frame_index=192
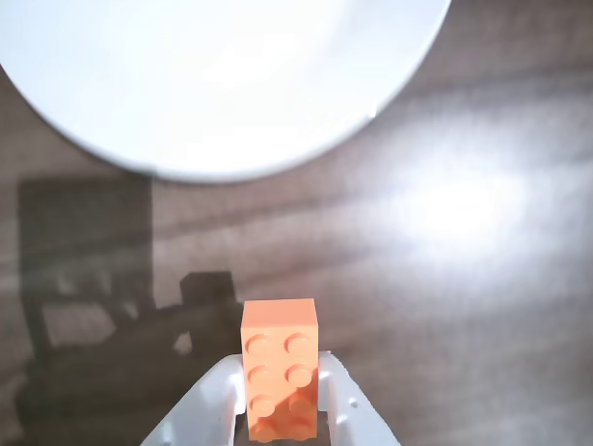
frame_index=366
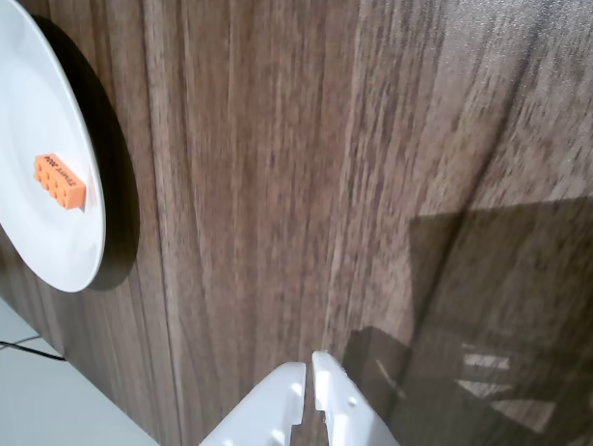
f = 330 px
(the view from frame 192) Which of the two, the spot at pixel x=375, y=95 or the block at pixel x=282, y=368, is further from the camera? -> The spot at pixel x=375, y=95.
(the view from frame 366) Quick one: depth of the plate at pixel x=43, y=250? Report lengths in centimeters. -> 25.6 cm.
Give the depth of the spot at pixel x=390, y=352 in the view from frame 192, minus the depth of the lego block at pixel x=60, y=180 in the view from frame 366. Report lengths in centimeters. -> -5.2 cm.
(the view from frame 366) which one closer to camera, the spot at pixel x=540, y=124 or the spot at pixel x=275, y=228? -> The spot at pixel x=540, y=124.
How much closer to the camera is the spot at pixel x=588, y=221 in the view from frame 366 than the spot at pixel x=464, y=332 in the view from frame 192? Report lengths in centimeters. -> 6.0 cm.
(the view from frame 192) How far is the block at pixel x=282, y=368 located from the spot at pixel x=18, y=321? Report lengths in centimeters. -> 13.5 cm.
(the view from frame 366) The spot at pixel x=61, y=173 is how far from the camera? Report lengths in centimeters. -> 20.4 cm.
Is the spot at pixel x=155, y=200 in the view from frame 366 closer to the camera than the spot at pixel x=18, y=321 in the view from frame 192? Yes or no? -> No.
